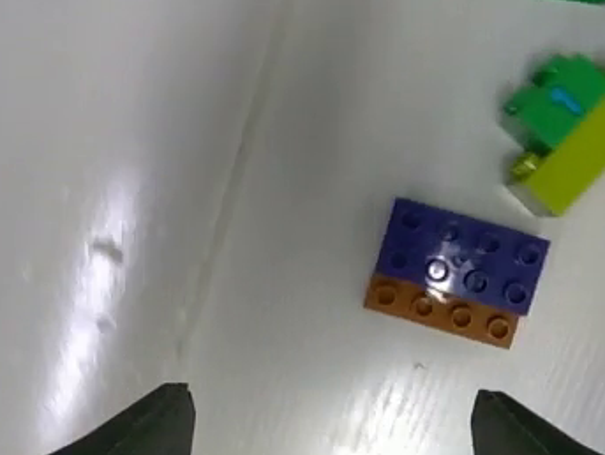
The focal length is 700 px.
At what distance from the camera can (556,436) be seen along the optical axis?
110 millimetres

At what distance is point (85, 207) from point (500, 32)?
0.180 m

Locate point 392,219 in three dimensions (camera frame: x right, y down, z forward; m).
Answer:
(0.035, -0.003, 0.269)

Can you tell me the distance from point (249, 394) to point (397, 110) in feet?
0.434

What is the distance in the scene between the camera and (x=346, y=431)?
288mm

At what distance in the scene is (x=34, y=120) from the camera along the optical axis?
11.30 inches

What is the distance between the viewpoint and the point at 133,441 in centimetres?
11.3

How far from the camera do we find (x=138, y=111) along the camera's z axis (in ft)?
0.938

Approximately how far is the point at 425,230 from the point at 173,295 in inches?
4.17

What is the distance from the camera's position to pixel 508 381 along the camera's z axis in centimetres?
28.5

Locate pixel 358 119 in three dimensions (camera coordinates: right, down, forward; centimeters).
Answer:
(2.3, -4.3, 28.7)

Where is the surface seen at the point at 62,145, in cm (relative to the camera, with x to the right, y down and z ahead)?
(-9.5, -3.2, 28.7)

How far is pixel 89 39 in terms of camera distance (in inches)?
11.26

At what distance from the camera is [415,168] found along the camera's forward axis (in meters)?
0.286

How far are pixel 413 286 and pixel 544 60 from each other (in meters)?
0.105

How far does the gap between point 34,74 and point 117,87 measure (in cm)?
3.3

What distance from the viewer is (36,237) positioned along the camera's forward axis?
0.944 feet

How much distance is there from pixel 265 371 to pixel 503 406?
17.1 cm
